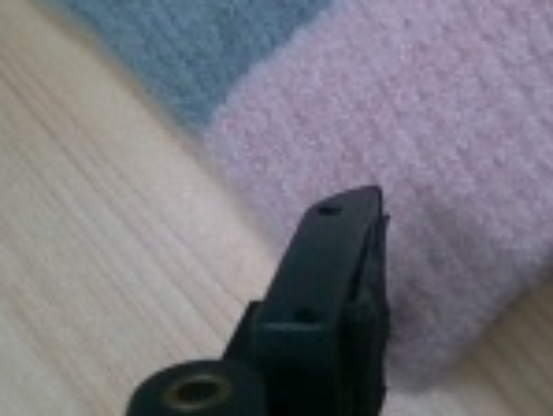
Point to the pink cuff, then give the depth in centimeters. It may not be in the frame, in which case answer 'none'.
(540, 83), 11.2 cm

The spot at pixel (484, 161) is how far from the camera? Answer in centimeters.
11.5

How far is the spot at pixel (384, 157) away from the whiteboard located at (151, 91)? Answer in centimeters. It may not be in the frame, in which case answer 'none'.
none

